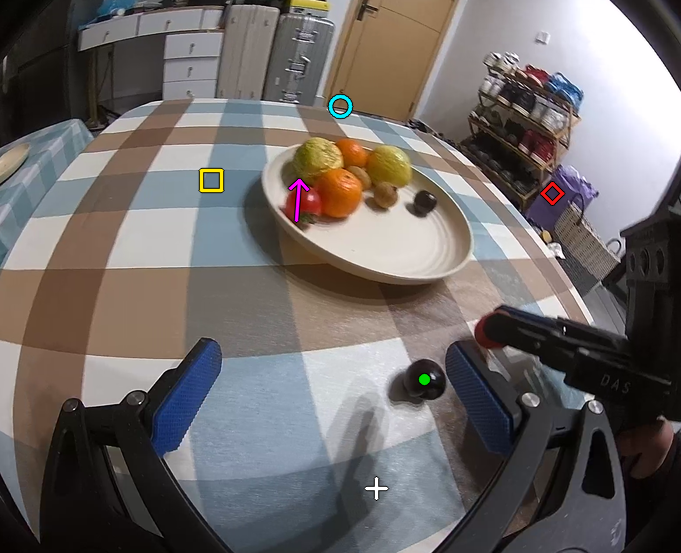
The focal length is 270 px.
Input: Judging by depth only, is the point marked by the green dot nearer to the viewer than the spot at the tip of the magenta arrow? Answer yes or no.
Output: yes
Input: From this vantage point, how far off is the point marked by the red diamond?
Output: about 121.5 cm
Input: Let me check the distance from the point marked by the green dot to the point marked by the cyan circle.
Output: about 307.5 cm
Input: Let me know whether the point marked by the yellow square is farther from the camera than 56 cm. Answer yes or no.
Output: no
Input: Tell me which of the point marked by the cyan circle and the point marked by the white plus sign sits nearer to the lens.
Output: the point marked by the white plus sign
